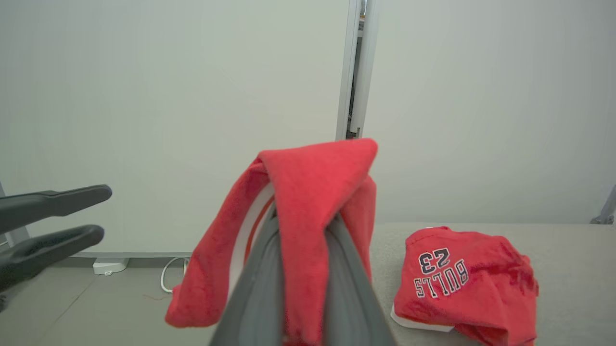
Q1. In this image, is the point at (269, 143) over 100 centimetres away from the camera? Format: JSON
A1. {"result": false}

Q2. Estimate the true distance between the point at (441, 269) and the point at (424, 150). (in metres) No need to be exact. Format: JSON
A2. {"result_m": 0.54}

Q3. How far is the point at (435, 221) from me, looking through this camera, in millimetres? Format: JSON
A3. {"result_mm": 834}

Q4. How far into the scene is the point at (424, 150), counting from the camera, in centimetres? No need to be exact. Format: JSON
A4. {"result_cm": 72}

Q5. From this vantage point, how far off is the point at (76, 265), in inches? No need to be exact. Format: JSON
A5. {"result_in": 30}

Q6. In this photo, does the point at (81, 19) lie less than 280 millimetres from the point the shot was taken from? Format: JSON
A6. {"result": false}

